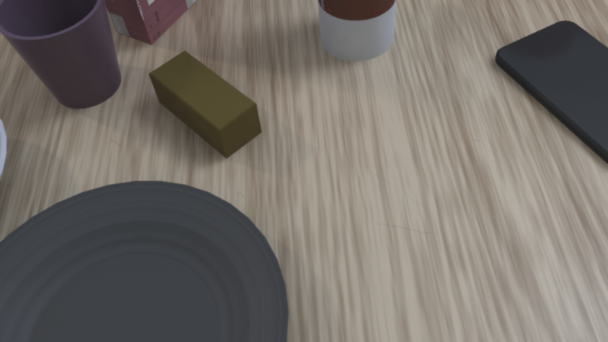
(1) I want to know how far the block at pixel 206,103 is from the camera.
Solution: 421 mm
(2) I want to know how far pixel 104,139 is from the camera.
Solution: 451 mm
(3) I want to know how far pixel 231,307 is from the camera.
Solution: 353 mm
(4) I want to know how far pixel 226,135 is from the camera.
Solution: 415 mm
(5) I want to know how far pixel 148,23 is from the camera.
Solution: 498 mm
